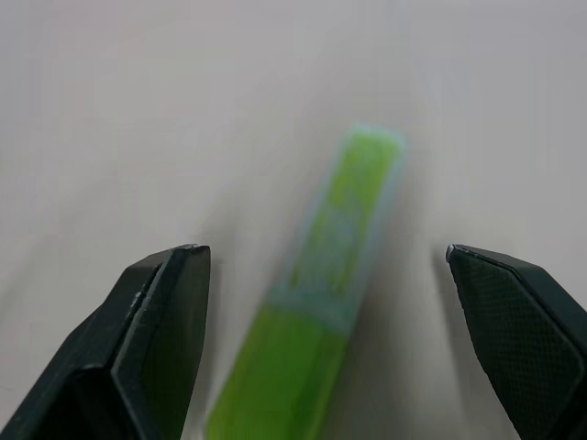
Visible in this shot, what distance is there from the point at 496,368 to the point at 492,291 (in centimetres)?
1.6

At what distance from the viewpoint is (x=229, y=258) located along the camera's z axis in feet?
0.359

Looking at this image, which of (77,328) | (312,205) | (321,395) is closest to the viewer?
(77,328)

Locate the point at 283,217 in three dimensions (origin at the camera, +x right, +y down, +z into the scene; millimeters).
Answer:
(-1, -1, 116)

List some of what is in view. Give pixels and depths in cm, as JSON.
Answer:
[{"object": "highlighter", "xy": [315, 312], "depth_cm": 9.8}]

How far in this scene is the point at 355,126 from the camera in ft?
0.436

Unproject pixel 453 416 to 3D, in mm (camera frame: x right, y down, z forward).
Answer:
(40, 48, 88)

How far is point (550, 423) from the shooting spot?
0.061 metres

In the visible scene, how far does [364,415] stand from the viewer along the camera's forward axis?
0.288 feet

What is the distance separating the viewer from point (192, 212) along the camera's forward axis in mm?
119

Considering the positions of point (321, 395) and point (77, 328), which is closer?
point (77, 328)

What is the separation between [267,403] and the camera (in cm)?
8.5

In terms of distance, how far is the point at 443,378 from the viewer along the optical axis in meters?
0.093

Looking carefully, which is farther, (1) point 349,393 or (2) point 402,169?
(2) point 402,169

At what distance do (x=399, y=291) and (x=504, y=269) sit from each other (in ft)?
0.112

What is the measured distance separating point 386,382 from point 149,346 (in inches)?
2.43

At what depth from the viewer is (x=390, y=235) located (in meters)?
0.111

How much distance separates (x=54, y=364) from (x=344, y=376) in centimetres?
6.4
